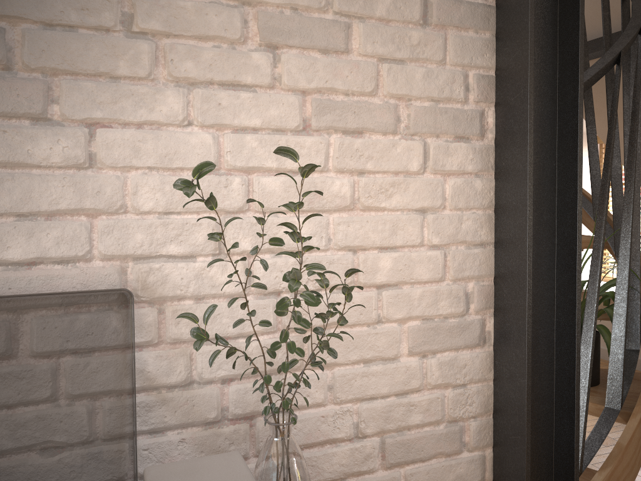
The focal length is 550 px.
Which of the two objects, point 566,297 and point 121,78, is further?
point 566,297

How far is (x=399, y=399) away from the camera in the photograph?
3.53 ft

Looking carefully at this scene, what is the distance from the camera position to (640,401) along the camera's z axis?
162 cm

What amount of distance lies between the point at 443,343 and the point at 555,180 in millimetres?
411

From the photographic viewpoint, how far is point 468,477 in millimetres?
1142

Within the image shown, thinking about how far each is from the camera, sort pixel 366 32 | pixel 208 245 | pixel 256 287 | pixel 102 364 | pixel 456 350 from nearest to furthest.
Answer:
1. pixel 256 287
2. pixel 102 364
3. pixel 208 245
4. pixel 366 32
5. pixel 456 350

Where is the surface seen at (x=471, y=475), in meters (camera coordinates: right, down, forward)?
(0.31, 0.53, 1.14)

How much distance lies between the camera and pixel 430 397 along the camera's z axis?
1.10 m

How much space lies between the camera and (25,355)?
82 cm

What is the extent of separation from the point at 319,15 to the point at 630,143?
120 cm

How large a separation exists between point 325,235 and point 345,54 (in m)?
0.33

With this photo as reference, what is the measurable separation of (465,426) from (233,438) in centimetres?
49

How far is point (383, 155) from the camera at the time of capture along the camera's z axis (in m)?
1.05

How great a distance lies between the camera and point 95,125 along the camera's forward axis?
86 centimetres

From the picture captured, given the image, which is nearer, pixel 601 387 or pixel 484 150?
pixel 484 150

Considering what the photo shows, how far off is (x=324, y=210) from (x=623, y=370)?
1174 mm

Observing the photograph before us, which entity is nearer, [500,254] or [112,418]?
[112,418]

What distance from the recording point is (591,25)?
320cm

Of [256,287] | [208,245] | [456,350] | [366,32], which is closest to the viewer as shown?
[256,287]

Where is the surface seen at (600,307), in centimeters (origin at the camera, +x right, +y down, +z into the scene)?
(103, 33, 203)

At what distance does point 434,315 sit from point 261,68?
58 centimetres

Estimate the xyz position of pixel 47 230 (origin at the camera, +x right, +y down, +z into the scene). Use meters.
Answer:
(-0.41, 0.02, 0.84)

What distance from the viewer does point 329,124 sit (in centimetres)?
100
